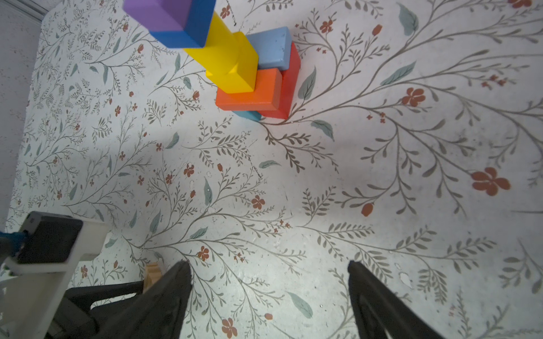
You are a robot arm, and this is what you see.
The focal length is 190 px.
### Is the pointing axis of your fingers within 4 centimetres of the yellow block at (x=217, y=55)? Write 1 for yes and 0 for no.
0

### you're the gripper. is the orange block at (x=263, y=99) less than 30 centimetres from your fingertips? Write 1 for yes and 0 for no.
1

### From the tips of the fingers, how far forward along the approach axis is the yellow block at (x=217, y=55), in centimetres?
Around 8.0 centimetres forward.

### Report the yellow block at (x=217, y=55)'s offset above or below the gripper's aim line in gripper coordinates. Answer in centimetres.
The gripper should go 9.1 centimetres up.

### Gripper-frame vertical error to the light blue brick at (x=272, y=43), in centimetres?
Go 10.1 centimetres up.

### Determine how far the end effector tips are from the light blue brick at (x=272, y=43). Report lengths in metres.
The gap is 0.163 metres.

